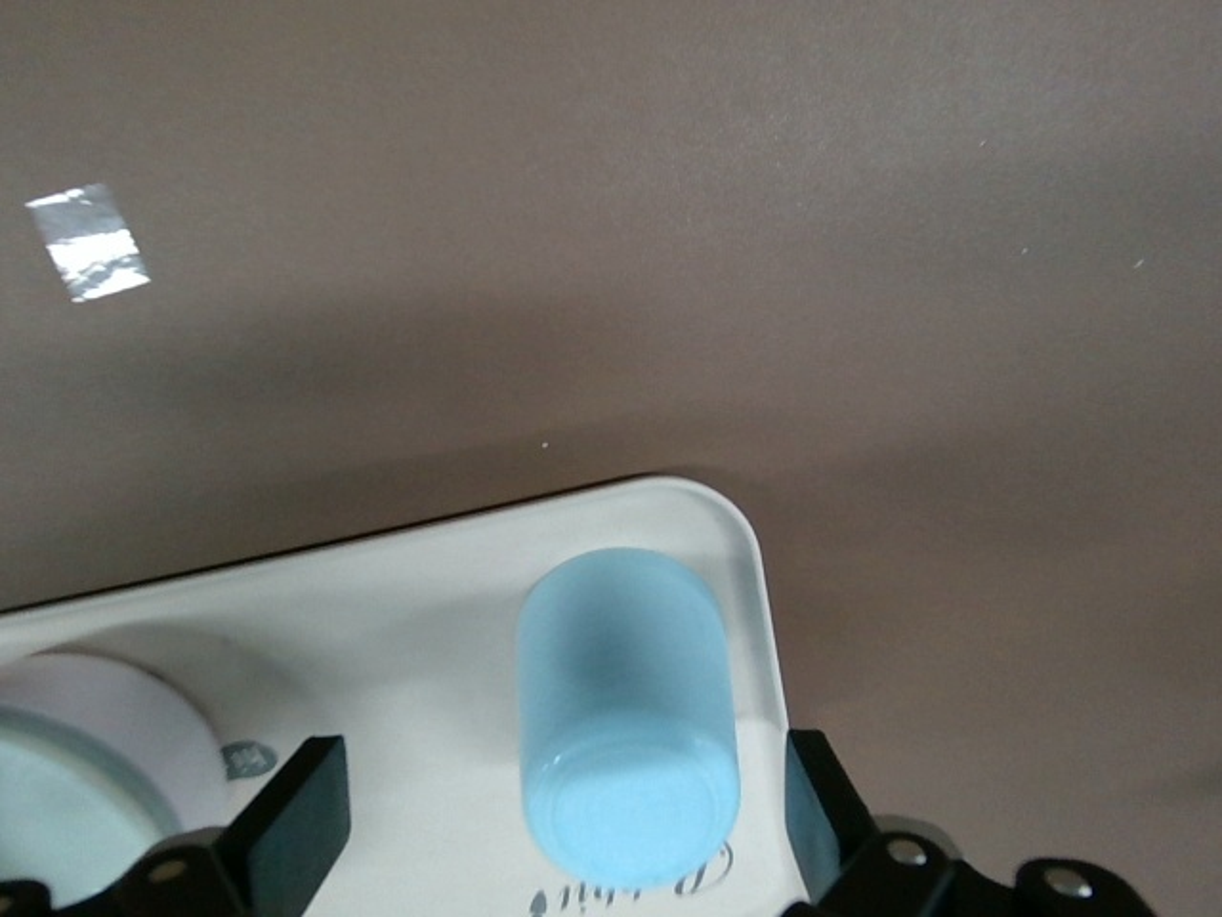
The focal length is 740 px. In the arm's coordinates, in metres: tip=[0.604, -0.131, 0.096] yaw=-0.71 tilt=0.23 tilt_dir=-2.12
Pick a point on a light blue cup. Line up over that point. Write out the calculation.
Light blue cup: at (627, 738)
Spot straight below the gripper: (575, 597)
Offset right in the image ~ 0.013 m
Offset up in the image ~ -0.011 m
Image right, in the arm's axes = (cos(yaw), sin(yaw)) = (cos(-0.71), sin(-0.71)) = (0.758, -0.652)
Image up, in the arm's axes = (-sin(yaw), cos(yaw)) = (0.652, 0.758)
Move = offset right * image right + offset up * image up = 0.013 * (0.758, -0.652) + (-0.011) * (0.652, 0.758) = (0.003, -0.017) m
Target = tip + move = (0.604, -0.131) + (0.003, -0.017) = (0.607, -0.148) m
Distance to move = sqrt(0.003**2 + (-0.017)**2) = 0.017 m
Already lined up (within 0.02 m)? 0.017 < 0.02, so yes
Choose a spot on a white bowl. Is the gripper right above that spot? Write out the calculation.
White bowl: at (79, 767)
Spot straight below the gripper: (575, 597)
Offset right in the image ~ -0.145 m
Offset up in the image ~ -0.036 m
Image right, in the arm's axes = (cos(yaw), sin(yaw)) = (cos(-0.71), sin(-0.71)) = (0.758, -0.652)
Image up, in the arm's axes = (-sin(yaw), cos(yaw)) = (0.652, 0.758)
Move = offset right * image right + offset up * image up = -0.145 * (0.758, -0.652) + (-0.036) * (0.652, 0.758) = (-0.133, 0.067) m
Target = tip + move = (0.604, -0.131) + (-0.133, 0.067) = (0.471, -0.064) m
Distance to move = sqrt((-0.133)**2 + 0.067**2) = 0.149 m
Lined up (within 0.02 m)? 0.149 >= 0.02, so no
